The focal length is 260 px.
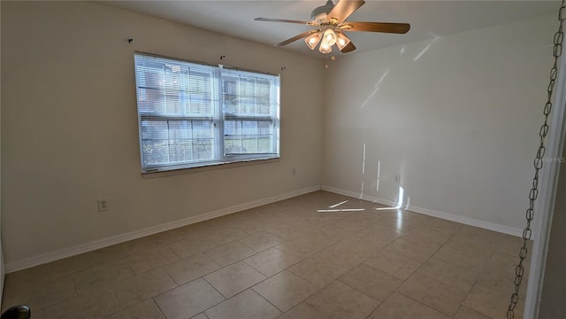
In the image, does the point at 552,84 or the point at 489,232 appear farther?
the point at 489,232

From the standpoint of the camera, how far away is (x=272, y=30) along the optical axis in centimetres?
324

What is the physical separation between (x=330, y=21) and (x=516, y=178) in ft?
9.22

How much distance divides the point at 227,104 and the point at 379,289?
2.78 meters

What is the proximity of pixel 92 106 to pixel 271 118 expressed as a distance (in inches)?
91.7

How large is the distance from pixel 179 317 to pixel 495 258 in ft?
9.36

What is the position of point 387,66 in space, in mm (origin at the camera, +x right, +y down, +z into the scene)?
(1558, -1374, 3932)

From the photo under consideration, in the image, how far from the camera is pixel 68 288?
204cm

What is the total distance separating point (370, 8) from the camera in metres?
2.53

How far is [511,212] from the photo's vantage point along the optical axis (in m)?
3.09

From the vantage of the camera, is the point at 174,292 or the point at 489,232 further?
the point at 489,232

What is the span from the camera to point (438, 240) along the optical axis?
115 inches

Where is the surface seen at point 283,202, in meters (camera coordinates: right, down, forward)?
(0.01, 0.69, 4.27)

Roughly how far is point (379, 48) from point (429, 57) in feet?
2.36

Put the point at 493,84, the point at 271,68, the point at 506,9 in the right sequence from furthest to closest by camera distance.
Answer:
the point at 271,68 → the point at 493,84 → the point at 506,9

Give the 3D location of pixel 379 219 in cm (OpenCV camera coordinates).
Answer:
(129, 80, 353)

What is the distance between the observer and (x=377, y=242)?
2857 mm

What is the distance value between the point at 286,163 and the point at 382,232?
189cm

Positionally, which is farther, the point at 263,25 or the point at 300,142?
the point at 300,142

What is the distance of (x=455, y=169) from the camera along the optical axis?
347 cm

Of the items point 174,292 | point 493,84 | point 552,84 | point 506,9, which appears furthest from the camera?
point 493,84

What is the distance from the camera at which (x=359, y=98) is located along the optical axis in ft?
14.3

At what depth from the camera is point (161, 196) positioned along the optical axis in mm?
3074
